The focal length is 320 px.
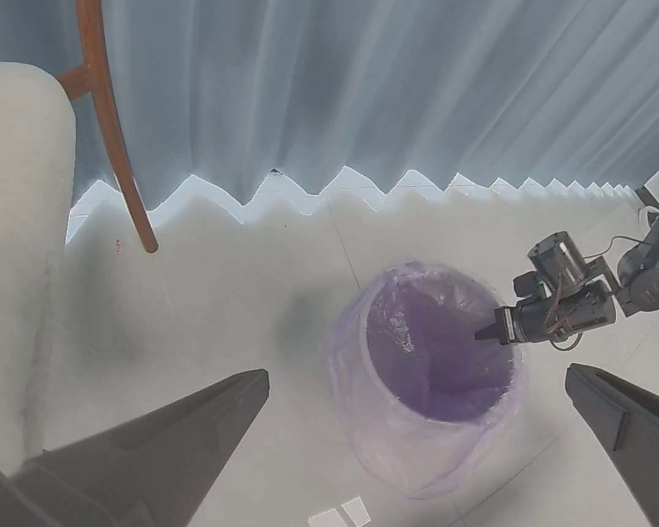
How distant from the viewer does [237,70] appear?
0.448m

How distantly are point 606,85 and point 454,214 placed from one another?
66.0cm

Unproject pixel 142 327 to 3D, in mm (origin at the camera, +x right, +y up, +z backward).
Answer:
(-334, -118, -545)

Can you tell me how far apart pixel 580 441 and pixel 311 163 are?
93.0 cm

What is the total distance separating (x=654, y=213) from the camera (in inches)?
53.10

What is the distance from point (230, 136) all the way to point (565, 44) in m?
0.782

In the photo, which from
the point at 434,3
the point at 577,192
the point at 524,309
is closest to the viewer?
the point at 524,309

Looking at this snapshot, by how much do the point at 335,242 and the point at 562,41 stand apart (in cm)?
73.4

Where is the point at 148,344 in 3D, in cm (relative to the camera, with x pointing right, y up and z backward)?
(-31.7, -14.3, -53.4)

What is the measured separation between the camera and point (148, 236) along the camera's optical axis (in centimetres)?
57.6

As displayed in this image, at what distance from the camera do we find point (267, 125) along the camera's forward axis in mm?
572

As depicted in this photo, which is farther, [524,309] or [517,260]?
[517,260]

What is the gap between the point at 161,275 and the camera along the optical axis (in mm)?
601

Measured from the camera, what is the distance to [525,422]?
589 mm

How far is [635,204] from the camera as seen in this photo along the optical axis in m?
1.442

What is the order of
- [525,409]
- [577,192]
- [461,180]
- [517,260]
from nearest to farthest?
[525,409] < [517,260] < [461,180] < [577,192]

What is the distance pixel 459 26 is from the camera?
17.58 inches

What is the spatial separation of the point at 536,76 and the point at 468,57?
280mm

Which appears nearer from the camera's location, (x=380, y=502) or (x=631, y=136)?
(x=380, y=502)

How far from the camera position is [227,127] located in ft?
1.791

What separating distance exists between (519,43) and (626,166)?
1354 millimetres

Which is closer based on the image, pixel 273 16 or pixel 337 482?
pixel 273 16

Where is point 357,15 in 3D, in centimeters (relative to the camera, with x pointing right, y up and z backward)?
(2.5, 38.1, -40.3)
